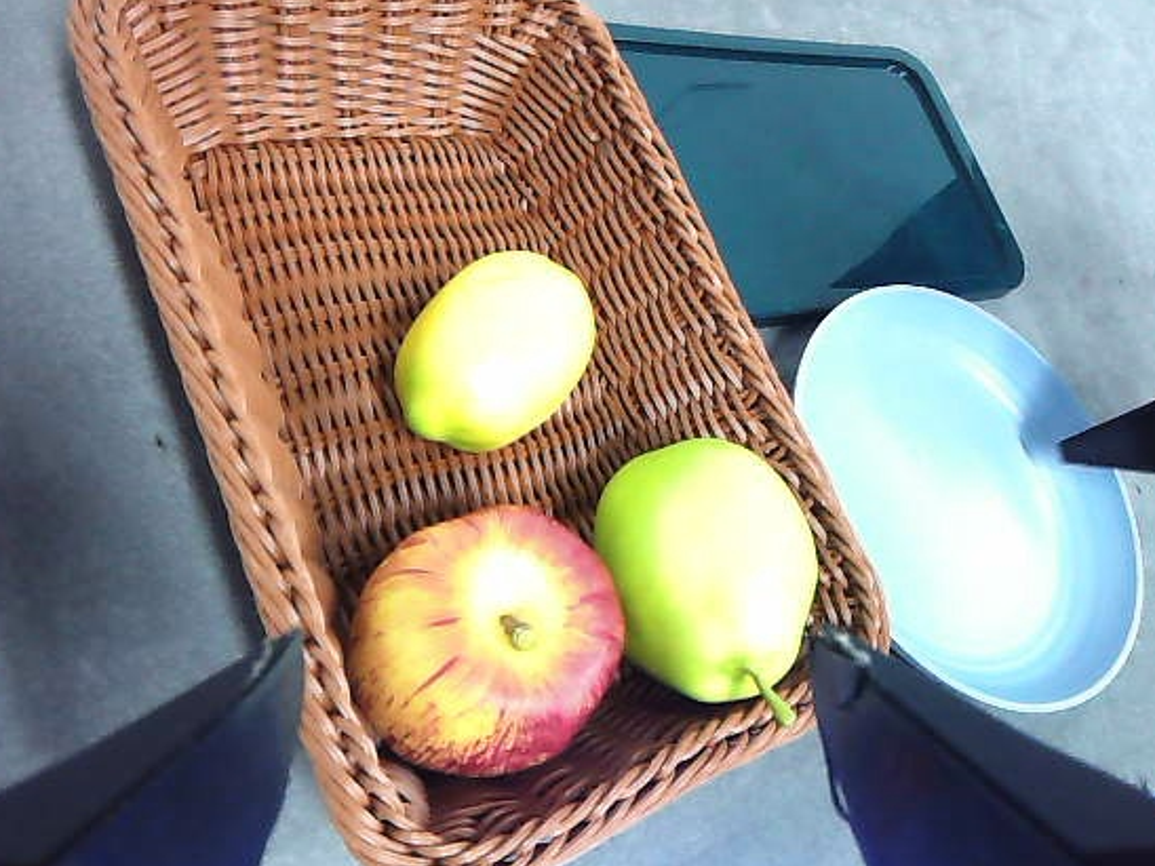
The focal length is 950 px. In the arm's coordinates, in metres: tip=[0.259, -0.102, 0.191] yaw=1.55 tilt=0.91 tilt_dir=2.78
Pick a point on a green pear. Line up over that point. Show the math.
Green pear: pixel (709, 561)
Where the gripper would land: (319, 825)
Error right in the image: about 0.091 m
Error up in the image: about 0.066 m
Image right, in the arm's axes = (cos(yaw), sin(yaw)) = (cos(1.55), sin(1.55)) = (0.021, 1.000)
Image up, in the arm's axes = (-sin(yaw), cos(yaw)) = (-1.000, 0.021)
Move = error right * image right + error up * image up = 0.091 * (0.021, 1.000) + 0.066 * (-1.000, 0.021) = (-0.064, 0.092) m
New position = tip + move = (0.259, -0.102) + (-0.064, 0.092) = (0.195, -0.010) m
Length of the move = sqrt((-0.064)^2 + 0.092^2) = 0.112 m
Lined up already (within 0.02 m)? 0.112 >= 0.02, so no
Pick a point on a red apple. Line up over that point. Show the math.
Red apple: pixel (485, 639)
Where the gripper would land: (319, 825)
Error right in the image: about 0.022 m
Error up in the image: about 0.035 m
Image right, in the arm's axes = (cos(yaw), sin(yaw)) = (cos(1.55), sin(1.55)) = (0.021, 1.000)
Image up, in the arm's axes = (-sin(yaw), cos(yaw)) = (-1.000, 0.021)
Move = error right * image right + error up * image up = 0.022 * (0.021, 1.000) + 0.035 * (-1.000, 0.021) = (-0.035, 0.023) m
New position = tip + move = (0.259, -0.102) + (-0.035, 0.023) = (0.224, -0.079) m
Length of the move = sqrt((-0.035)^2 + 0.023^2) = 0.042 m
Lined up already (within 0.02 m)? 0.042 >= 0.02, so no
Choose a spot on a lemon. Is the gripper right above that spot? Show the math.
Lemon: pixel (498, 348)
Where the gripper would land: (319, 825)
Error right in the image: about 0.028 m
Error up in the image: about 0.133 m
Image right, in the arm's axes = (cos(yaw), sin(yaw)) = (cos(1.55), sin(1.55)) = (0.021, 1.000)
Image up, in the arm's axes = (-sin(yaw), cos(yaw)) = (-1.000, 0.021)
Move = error right * image right + error up * image up = 0.028 * (0.021, 1.000) + 0.133 * (-1.000, 0.021) = (-0.132, 0.031) m
New position = tip + move = (0.259, -0.102) + (-0.132, 0.031) = (0.127, -0.071) m
Length of the move = sqrt((-0.132)^2 + 0.031^2) = 0.136 m
Lined up (within 0.02 m)? 0.136 >= 0.02, so no
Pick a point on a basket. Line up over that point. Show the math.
Basket: pixel (190, 277)
Where the gripper would land: (319, 825)
Error right in the image: about -0.062 m
Error up in the image: about 0.130 m
Image right, in the arm's axes = (cos(yaw), sin(yaw)) = (cos(1.55), sin(1.55)) = (0.021, 1.000)
Image up, in the arm's axes = (-sin(yaw), cos(yaw)) = (-1.000, 0.021)
Move = error right * image right + error up * image up = -0.062 * (0.021, 1.000) + 0.130 * (-1.000, 0.021) = (-0.131, -0.059) m
New position = tip + move = (0.259, -0.102) + (-0.131, -0.059) = (0.128, -0.161) m
Length of the move = sqrt((-0.131)^2 + (-0.059)^2) = 0.144 m
Lined up already (within 0.02 m)? 0.144 >= 0.02, so no
